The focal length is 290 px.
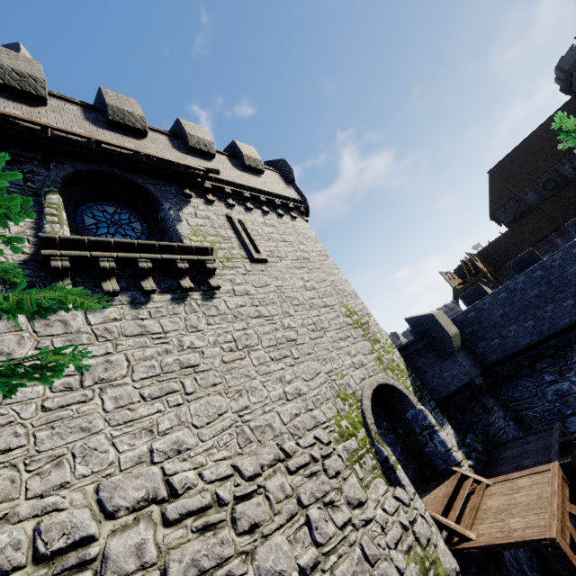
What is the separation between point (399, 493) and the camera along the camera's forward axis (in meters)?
7.51

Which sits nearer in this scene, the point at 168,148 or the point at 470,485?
the point at 470,485

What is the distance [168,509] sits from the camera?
4453 millimetres

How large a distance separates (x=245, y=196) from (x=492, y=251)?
34023 mm

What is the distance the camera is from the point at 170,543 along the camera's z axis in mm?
4195

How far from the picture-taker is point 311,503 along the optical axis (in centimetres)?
595

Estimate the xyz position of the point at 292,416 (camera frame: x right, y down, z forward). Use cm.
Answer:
(13, 333, 747)

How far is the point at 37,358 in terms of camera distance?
2.15 m

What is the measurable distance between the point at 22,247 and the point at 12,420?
12.3 feet

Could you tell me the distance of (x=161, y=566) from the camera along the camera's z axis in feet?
13.1

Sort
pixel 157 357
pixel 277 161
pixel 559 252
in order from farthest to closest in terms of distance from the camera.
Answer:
pixel 277 161
pixel 559 252
pixel 157 357

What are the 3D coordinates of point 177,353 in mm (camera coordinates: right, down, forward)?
(-2590, 1533, 6766)

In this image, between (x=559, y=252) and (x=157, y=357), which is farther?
(x=559, y=252)

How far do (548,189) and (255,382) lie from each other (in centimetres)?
4158

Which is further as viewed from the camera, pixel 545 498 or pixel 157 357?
pixel 545 498

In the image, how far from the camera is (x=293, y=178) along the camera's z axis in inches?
666

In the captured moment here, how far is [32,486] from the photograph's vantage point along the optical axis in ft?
13.8

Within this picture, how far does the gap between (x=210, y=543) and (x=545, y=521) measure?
7.31m

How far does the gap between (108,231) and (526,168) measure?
44.1 m

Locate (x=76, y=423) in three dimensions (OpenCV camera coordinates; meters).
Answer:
(-3.62, 2.31, 4.91)

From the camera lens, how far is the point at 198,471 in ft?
17.3

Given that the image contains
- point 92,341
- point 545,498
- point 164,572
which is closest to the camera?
point 164,572

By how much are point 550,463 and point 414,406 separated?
12.4 feet
